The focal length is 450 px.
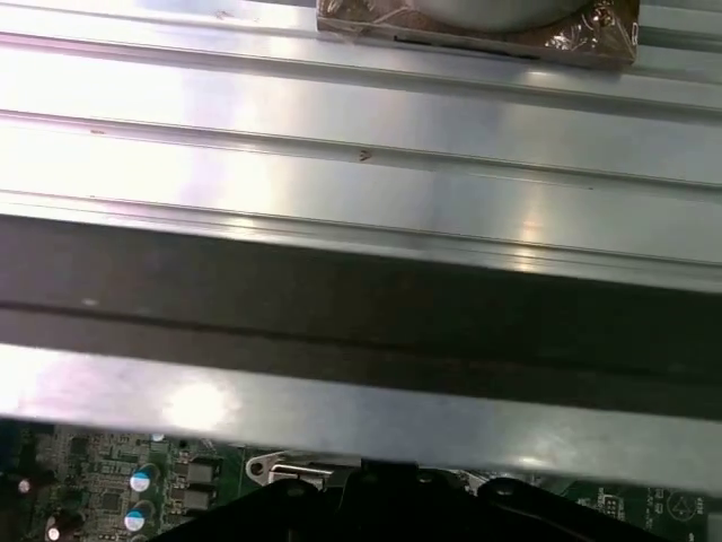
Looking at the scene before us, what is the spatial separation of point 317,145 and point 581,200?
136mm

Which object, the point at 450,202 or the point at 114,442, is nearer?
the point at 114,442

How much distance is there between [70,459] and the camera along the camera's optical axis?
0.183m

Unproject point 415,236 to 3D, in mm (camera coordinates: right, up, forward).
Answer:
(29, 20, 224)

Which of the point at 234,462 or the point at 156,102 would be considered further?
the point at 156,102

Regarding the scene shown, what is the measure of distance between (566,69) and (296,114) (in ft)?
0.456

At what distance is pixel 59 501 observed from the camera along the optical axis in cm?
18.1

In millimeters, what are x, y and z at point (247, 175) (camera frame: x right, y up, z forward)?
(-55, 50, 222)

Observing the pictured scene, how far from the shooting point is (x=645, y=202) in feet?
0.737

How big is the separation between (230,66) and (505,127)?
0.141 metres

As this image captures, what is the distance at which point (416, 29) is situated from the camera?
0.216 meters

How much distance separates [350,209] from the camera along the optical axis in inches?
8.80

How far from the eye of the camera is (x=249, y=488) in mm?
183

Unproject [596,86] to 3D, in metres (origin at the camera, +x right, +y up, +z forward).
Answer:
(0.121, 0.096, 0.225)

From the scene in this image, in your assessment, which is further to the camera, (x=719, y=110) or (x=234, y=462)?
(x=719, y=110)

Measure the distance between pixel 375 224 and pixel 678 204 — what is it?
0.154 metres

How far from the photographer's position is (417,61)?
0.736ft

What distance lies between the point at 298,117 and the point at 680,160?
0.193m

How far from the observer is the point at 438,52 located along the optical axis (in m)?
0.225

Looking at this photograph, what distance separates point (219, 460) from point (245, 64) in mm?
185

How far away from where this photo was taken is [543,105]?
0.225 meters
